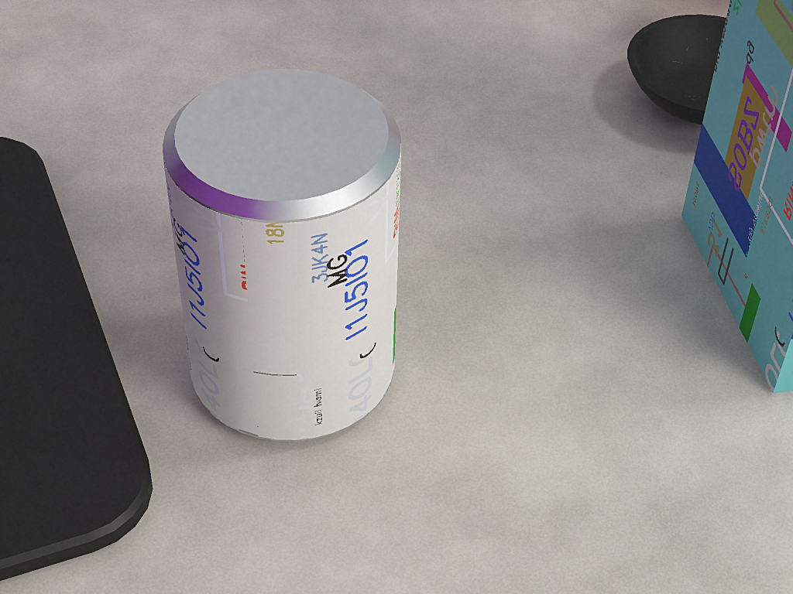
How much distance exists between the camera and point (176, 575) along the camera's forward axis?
0.433 m

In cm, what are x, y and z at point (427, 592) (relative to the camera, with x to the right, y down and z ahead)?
(1.0, 9.4, 43.1)

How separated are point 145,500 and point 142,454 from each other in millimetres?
17

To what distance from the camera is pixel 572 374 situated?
498mm

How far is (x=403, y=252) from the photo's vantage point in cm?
54.3

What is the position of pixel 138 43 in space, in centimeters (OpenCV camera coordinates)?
(-12.2, -12.0, 64.2)

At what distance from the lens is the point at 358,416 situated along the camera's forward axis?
1.551 feet

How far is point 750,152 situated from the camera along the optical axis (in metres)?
0.487

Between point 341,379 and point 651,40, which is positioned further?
point 651,40

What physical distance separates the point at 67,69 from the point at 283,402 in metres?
0.249

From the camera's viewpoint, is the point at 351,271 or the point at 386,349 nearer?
the point at 351,271

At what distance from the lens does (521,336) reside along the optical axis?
511 millimetres

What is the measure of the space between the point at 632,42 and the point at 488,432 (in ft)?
0.738

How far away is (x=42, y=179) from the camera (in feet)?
1.820

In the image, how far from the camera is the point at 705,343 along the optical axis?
51.1 cm

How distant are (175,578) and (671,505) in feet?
0.545

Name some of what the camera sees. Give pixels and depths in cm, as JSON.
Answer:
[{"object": "can", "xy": [286, 250], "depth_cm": 40.4}]

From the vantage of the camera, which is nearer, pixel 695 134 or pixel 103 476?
pixel 103 476
